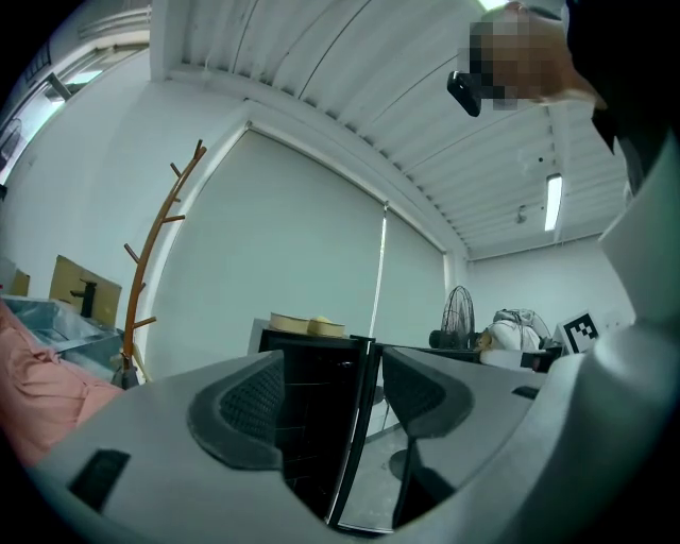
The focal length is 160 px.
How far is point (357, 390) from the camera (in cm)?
48.4
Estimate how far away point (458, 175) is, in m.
1.508
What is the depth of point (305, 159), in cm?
131.8
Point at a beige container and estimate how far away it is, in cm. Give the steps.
Location: (287, 323)
Endpoints: (269, 320), (307, 327)
Span in pixels = sqrt((307 - 269)^2 + (327 - 320)^2) = 39 px
Actual span: about 11.8 cm
Distance from the camera = focal length * actual span / span in pixels = 160 * 11.8 / 39 = 48.4 cm
